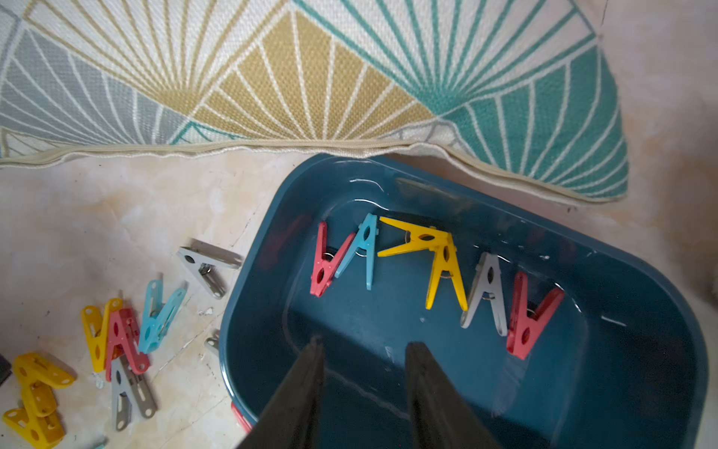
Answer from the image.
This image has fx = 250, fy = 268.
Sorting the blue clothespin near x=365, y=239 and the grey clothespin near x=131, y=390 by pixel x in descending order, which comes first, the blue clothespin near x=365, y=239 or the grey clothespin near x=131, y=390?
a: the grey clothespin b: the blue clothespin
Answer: b
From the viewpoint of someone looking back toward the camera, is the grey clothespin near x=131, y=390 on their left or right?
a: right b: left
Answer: a
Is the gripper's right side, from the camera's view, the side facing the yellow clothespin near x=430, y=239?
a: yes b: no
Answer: a
